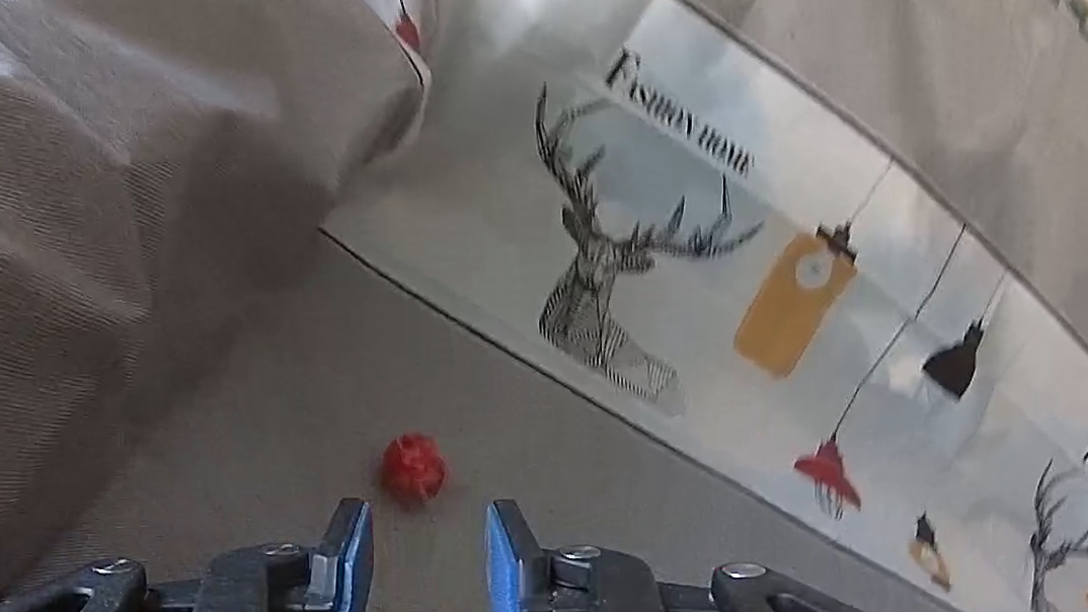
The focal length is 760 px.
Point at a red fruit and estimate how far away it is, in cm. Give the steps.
Pixel: (413, 471)
Edge pixels: (396, 439), (427, 501)
Size in pixels = sqrt((427 - 396)**2 + (501 - 439)**2) = 69 px
Actual size ~ 3.1 cm
Depth = focal length * actual size / size in pixels = 760 * 3.1 / 69 = 34.1 cm
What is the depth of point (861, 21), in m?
0.454
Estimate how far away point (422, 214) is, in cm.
52.1
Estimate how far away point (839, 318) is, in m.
0.538
